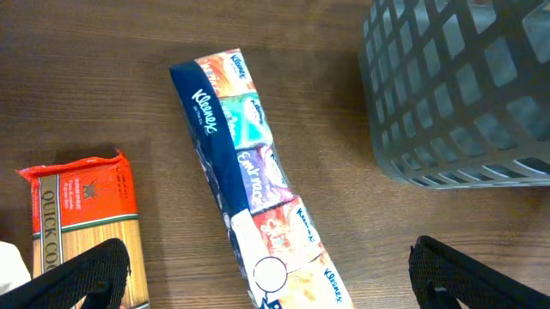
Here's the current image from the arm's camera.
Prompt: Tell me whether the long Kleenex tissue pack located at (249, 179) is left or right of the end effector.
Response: left

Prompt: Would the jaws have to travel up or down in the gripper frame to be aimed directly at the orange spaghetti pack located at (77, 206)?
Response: down

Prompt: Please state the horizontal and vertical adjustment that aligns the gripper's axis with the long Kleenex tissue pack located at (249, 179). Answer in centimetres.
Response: 2.1cm left / 4.9cm down

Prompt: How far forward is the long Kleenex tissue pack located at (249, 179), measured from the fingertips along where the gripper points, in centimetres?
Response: 12.9cm

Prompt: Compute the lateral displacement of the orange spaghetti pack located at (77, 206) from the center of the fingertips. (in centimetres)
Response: 17.0cm left

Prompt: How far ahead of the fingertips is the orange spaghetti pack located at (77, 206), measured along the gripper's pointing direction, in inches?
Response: 4.9in

